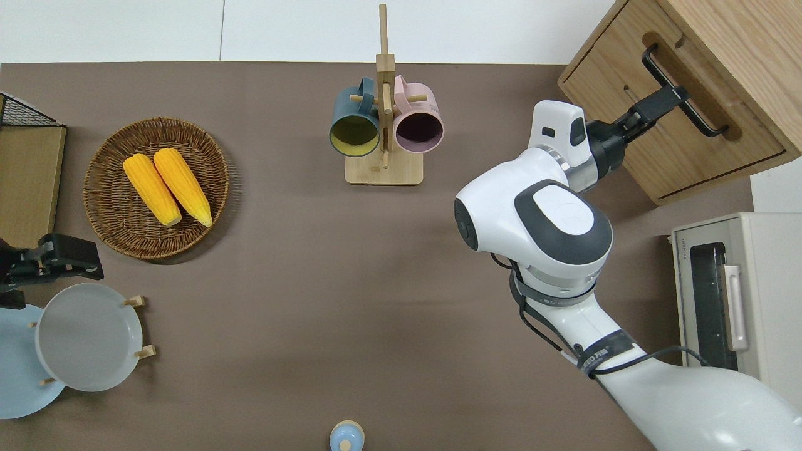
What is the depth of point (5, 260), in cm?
40.2
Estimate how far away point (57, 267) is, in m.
0.461
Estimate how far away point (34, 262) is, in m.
0.430
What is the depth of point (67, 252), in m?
0.441
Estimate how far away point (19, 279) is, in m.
0.432
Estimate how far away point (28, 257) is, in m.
0.427
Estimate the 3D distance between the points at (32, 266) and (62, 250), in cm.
3.0
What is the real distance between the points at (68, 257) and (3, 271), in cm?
5.0
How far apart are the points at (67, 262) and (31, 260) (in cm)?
2.9
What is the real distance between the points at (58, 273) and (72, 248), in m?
0.036
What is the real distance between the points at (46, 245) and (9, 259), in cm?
3.0
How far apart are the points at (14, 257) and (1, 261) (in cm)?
1.6
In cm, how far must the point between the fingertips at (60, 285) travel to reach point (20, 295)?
4.3
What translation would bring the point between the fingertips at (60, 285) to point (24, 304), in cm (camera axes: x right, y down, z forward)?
-3.6, 2.1, -0.8
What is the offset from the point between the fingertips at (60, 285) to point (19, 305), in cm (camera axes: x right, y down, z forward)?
-3.6, 2.1, -1.5
